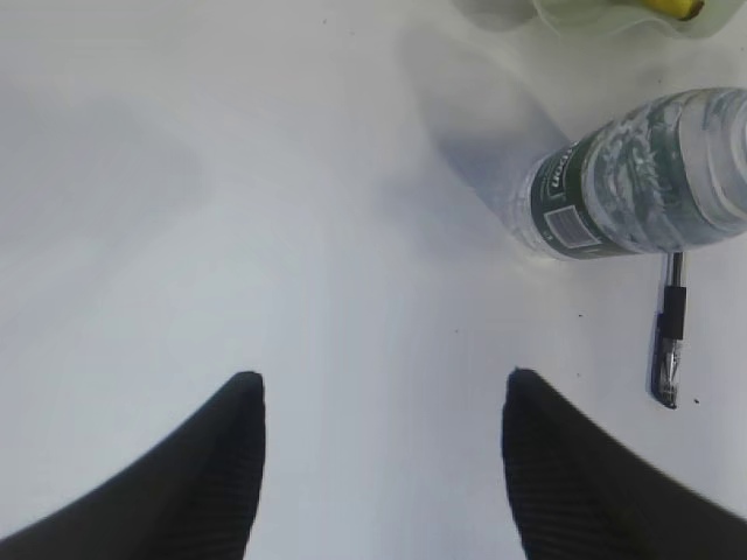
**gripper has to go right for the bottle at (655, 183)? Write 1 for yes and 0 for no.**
1

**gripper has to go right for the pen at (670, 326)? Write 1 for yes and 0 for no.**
1

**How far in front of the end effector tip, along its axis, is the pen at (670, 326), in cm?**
19 cm.

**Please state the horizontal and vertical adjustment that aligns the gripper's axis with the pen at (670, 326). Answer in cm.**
16 cm right; 8 cm down.

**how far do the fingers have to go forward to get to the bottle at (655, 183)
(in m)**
0.10 m.

